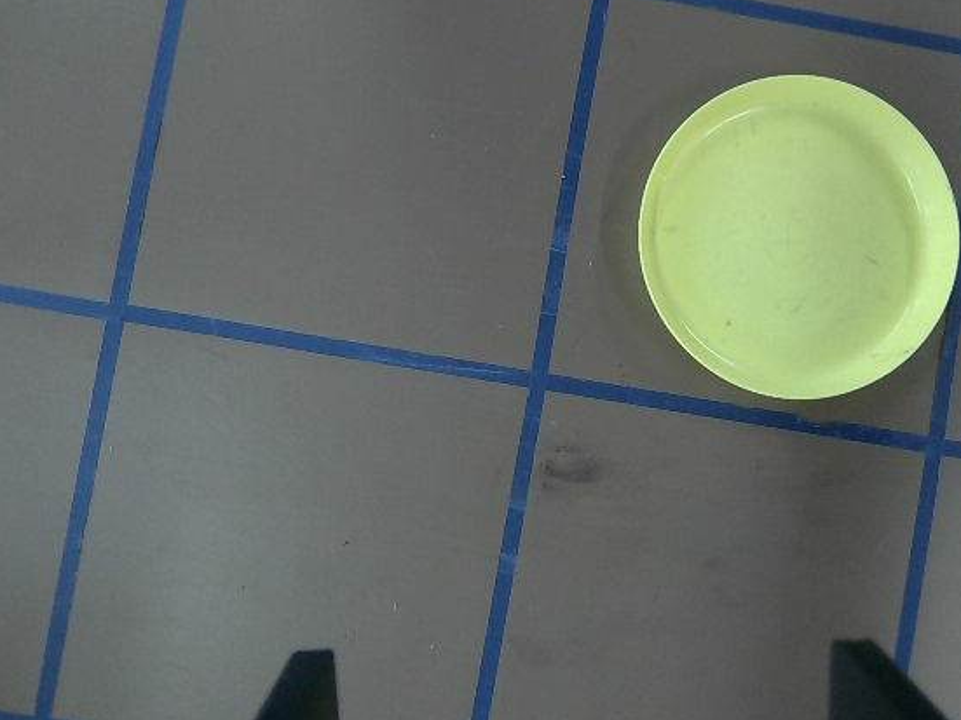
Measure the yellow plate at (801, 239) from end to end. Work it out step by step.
Actual span: about 18.5 cm
Edges: (798, 75), (798, 400)
Span in the image = 400 - 75 = 325 px
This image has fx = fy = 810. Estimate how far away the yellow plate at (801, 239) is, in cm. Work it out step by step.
Distance from the camera = focal length * actual span / span in the image = 810 * 18.5 / 325 = 46.1 cm
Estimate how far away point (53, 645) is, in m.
0.45
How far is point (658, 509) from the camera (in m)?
0.47
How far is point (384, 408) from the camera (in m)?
0.46
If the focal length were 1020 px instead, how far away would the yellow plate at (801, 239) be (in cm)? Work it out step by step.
Distance from the camera = focal length * actual span / span in the image = 1020 * 18.5 / 325 = 58.1 cm
